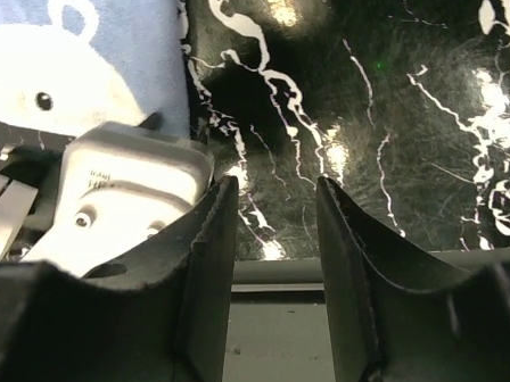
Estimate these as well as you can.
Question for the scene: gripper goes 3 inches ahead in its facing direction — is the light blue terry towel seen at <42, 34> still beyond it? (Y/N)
Y
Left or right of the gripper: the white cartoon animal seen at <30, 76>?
left
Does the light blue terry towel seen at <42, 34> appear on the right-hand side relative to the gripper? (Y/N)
N
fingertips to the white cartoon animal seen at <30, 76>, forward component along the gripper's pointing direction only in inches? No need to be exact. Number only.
6
